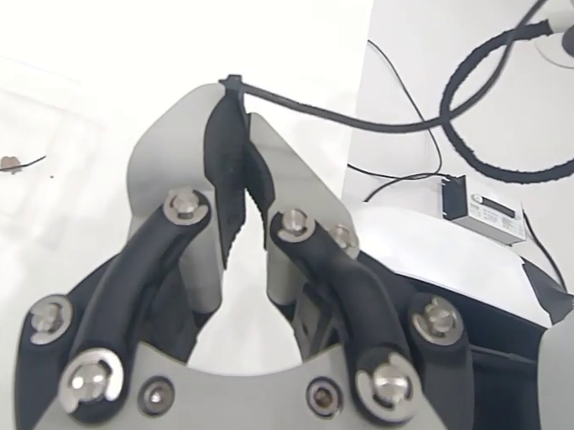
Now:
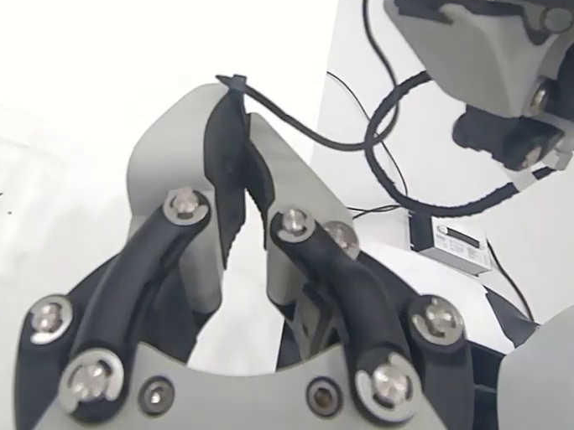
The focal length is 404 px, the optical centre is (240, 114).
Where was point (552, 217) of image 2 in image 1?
out of view
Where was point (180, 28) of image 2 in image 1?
out of view
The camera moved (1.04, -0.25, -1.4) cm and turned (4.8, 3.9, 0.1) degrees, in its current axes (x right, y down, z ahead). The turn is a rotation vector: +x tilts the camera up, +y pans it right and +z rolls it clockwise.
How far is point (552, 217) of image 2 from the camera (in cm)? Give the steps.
In image 1: out of view, so can't triangulate
Depth ~ 177.4 cm
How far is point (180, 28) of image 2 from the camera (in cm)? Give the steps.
In image 1: out of view, so can't triangulate
Depth ~ 42.4 cm
